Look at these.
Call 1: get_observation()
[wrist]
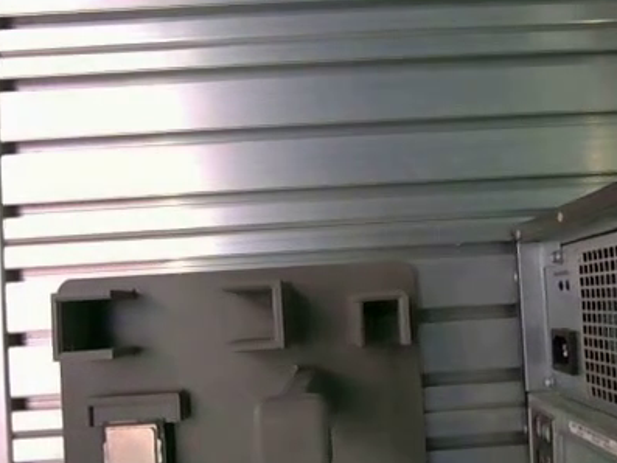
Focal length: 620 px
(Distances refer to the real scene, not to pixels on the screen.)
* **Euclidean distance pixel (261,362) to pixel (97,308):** 11 cm
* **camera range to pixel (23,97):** 41 cm
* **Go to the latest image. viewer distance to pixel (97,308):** 38 cm
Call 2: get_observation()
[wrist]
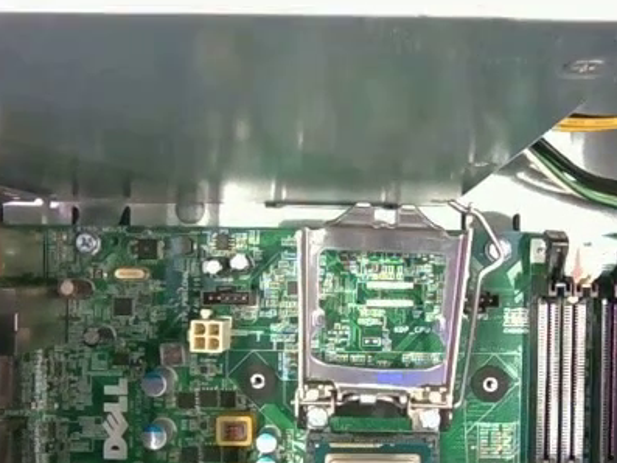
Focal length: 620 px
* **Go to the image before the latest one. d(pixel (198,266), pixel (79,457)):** 14 cm
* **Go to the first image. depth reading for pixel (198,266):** 39 cm
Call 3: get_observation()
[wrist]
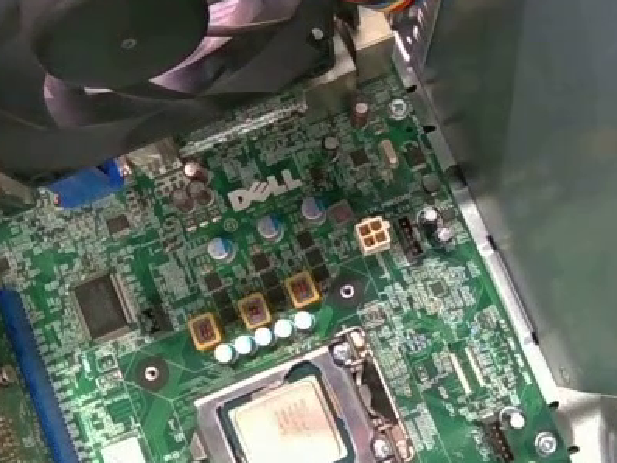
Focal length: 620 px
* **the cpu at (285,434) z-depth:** 21 cm
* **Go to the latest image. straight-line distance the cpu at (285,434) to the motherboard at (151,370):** 5 cm
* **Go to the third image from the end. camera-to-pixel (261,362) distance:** 37 cm
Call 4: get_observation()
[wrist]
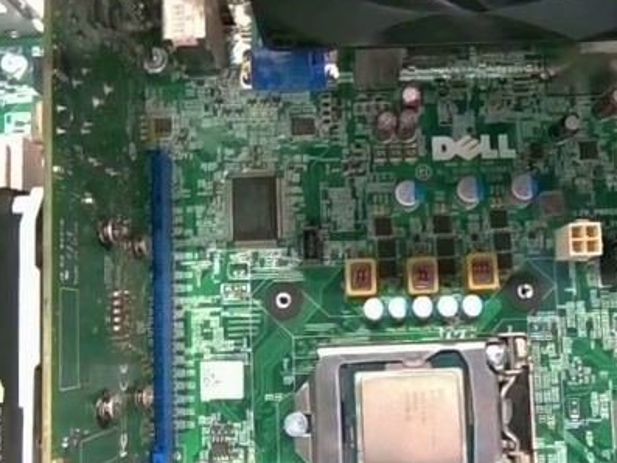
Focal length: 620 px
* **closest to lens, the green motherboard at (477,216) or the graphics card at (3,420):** the graphics card
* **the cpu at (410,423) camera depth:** 18 cm
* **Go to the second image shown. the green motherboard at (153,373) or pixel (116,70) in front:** pixel (116,70)
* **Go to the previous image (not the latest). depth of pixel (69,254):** 23 cm
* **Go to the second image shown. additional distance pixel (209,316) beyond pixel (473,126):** 10 cm
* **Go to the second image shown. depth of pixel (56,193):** 20 cm
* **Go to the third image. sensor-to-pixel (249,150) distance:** 23 cm
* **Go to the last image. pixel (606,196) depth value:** 19 cm
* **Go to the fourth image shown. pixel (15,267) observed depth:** 12 cm
